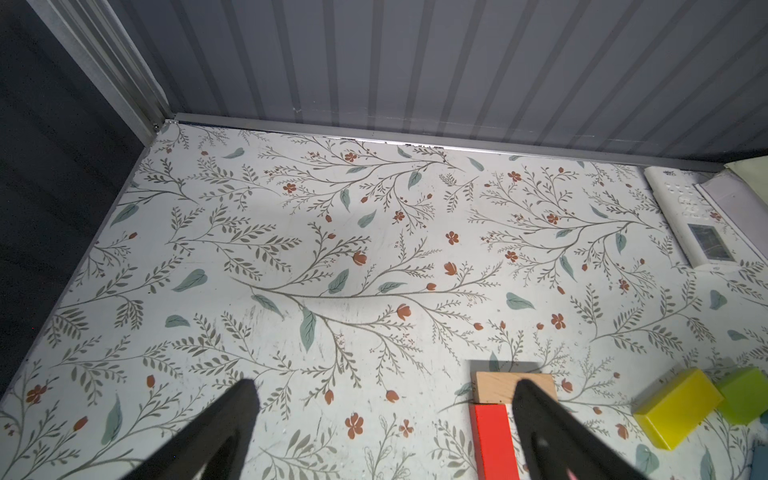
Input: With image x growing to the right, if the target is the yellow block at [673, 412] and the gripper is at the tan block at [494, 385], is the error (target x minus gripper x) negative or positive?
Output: Positive.
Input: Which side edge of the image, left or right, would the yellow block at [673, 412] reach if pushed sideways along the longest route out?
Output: Left.
